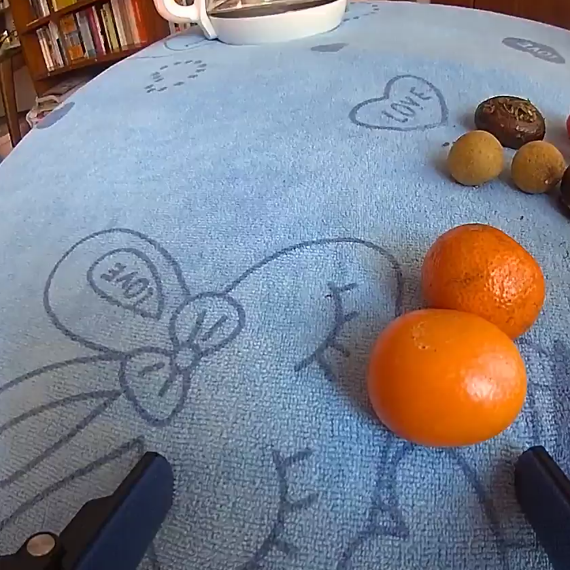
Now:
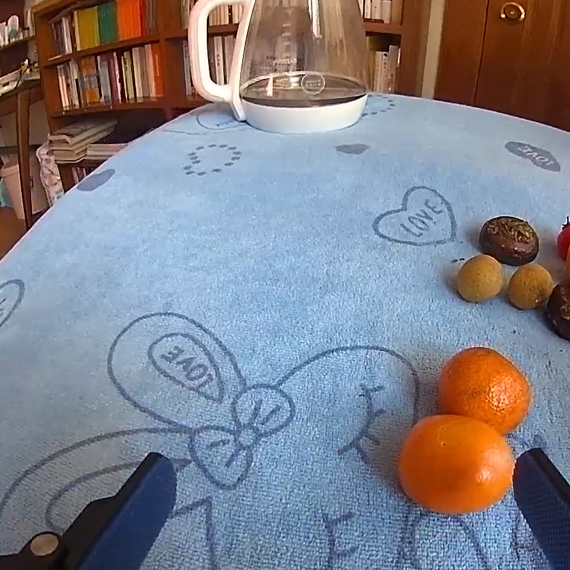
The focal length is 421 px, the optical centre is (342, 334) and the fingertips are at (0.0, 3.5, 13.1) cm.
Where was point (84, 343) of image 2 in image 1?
[24, 275]
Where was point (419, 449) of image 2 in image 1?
[395, 355]
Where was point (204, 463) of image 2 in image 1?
[135, 394]
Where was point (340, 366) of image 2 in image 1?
[303, 264]
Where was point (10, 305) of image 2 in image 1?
out of view
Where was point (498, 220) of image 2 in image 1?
[495, 99]
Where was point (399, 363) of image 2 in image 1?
[377, 256]
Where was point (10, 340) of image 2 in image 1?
out of view
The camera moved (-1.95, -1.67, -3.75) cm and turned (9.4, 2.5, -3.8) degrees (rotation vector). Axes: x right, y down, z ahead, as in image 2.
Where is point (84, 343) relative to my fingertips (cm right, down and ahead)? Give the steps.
Same point in image 1: (24, 275)
Lens distortion: too large to triangulate
Depth ≈ 18.6 cm
Right of the camera ≈ -13.2 cm
Down from the camera ≈ 0.5 cm
From the fingertips = (right, down, depth) - fingertips = (-13.2, 0.5, 18.6) - (0.0, 3.5, 13.1) = (-13.2, -3.0, 5.5) cm
Between the fingers? no
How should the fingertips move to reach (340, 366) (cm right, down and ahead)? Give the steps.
Same point in image 1: (303, 264)
Lens distortion: small
With the camera's turn undone = (303, 264) rotated by (-9.4, -2.5, 3.8) degrees = (287, 330)
Shift in x = 287 - 340 = -53 px
Pixels from centre = 287 - 342 = -55 px
Depth = (focal length * move right - pixels from centre * move ahead) / shift = (421 * (-1.95) - (-55) * (-3.75)) / (-53) = (-820.95 - 206.25) / (-53) = -1027.2 / (-53) = 19.4 cm
Right of the camera = (x - centre x) * depth / focal length = (340 - 342) * 19.4 / 421 = -0.1 cm
Down from the camera = (y - centre y) * depth / focal length = (366 - 334) * 19.4 / 421 = 1.5 cm
From the fingertips = (right, down, depth) - fingertips = (-0.1, 1.5, 19.4) - (0.0, 3.5, 13.1) = (-0.1, -2.0, 6.3) cm
Between the fingers? no
